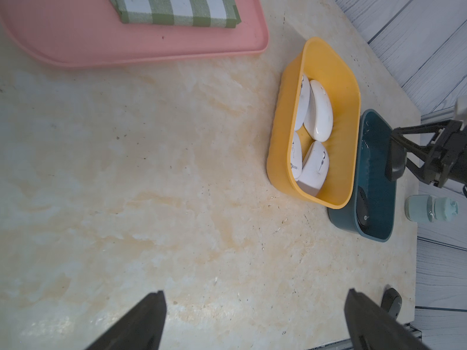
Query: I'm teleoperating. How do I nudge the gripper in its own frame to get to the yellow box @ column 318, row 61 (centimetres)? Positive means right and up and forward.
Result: [+11.8, +11.1, +32.5]
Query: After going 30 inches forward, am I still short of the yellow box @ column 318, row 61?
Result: no
